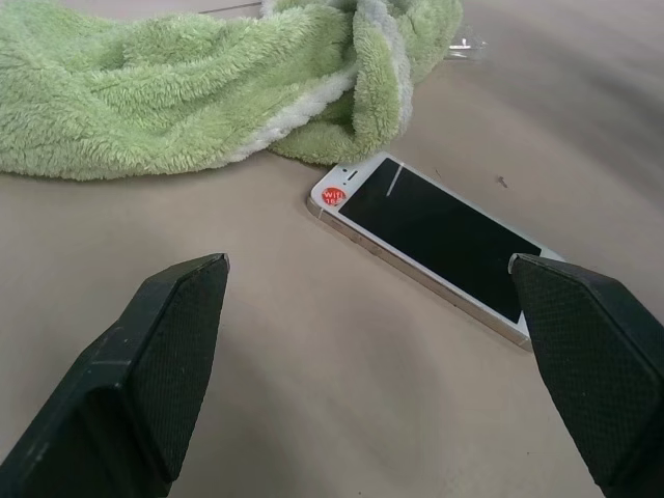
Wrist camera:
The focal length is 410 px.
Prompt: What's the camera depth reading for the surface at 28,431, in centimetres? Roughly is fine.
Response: 5cm

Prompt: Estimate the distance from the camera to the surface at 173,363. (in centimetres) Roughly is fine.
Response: 7cm

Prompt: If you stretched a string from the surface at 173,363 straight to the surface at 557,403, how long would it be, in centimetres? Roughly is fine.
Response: 7cm

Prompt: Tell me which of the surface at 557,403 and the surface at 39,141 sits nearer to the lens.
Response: the surface at 557,403

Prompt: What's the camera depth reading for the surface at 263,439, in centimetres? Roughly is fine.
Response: 12cm

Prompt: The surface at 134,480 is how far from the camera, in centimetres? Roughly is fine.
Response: 6cm

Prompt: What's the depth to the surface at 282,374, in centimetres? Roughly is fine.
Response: 13cm

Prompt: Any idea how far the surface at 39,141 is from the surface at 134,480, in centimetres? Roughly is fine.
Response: 13cm

